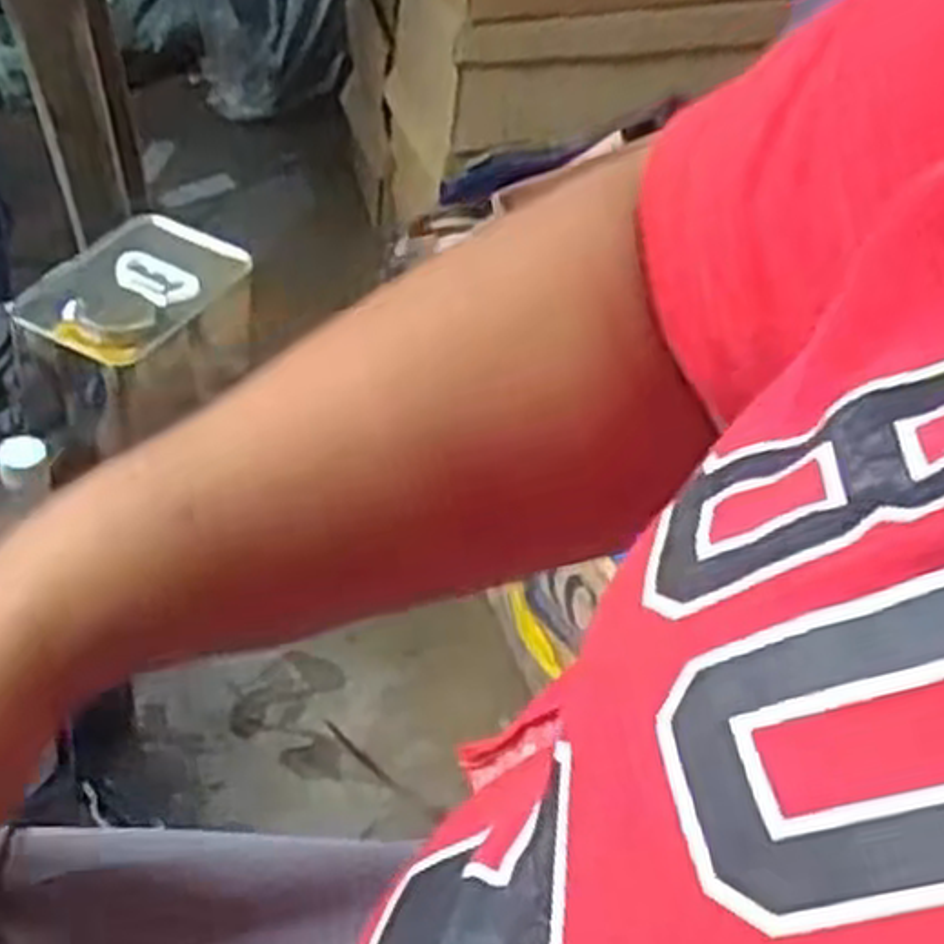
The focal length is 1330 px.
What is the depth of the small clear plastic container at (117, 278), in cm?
92.0
